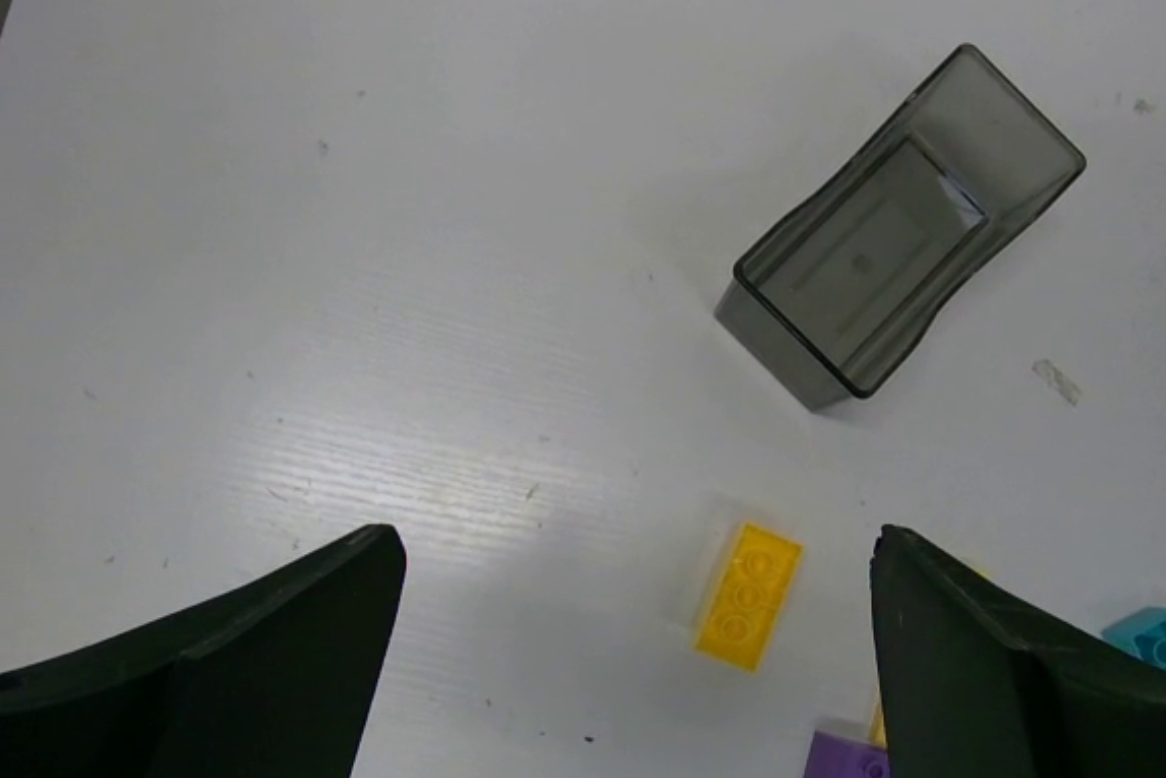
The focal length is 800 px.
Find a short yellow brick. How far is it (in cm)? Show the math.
Position in the image: (748, 592)
Endpoints: (721, 662), (770, 530)
Apparent span = √((770 - 721)² + (662 - 530)²) = 141 px
Physical span ≈ 6.3 cm
Distance = focal length · physical span / apparent span = 800 · 6.3 / 141 = 35.7 cm
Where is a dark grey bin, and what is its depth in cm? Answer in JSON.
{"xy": [779, 319], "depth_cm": 33.5}
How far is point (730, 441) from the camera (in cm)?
39.1
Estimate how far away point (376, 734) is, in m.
0.357
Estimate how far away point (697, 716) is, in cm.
37.5
